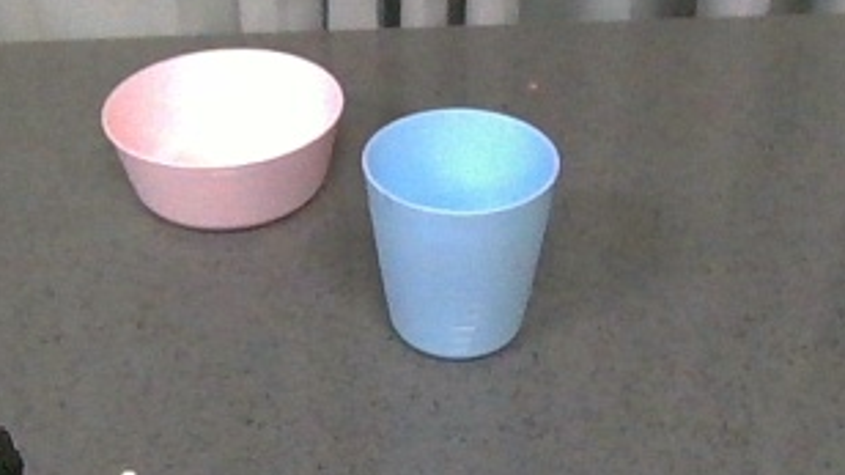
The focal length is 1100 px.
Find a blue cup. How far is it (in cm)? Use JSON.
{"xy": [462, 179], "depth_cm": 46.6}
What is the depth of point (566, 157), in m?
0.581
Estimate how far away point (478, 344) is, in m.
0.446
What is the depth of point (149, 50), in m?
0.702
